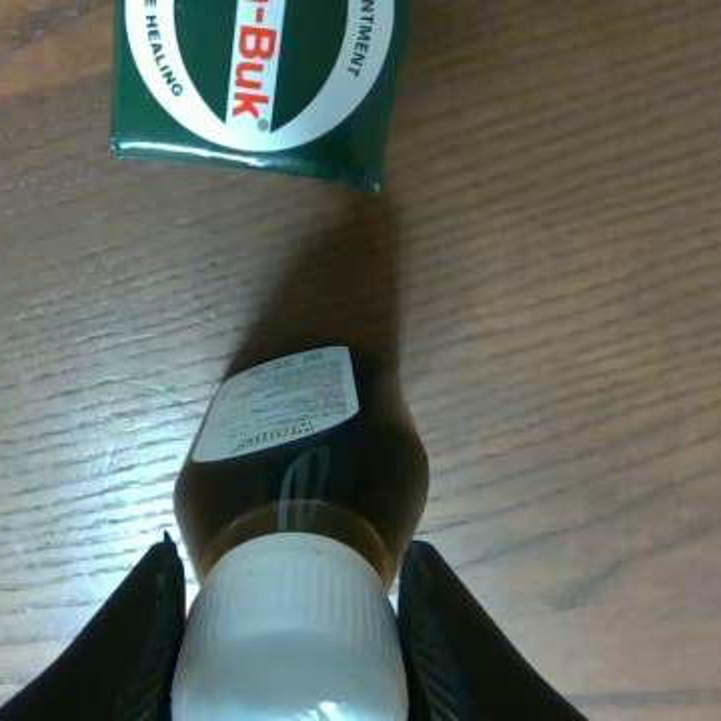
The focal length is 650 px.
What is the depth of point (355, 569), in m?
0.085
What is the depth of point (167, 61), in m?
0.136
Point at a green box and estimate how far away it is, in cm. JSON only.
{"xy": [253, 79], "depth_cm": 13.6}
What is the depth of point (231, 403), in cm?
15.3
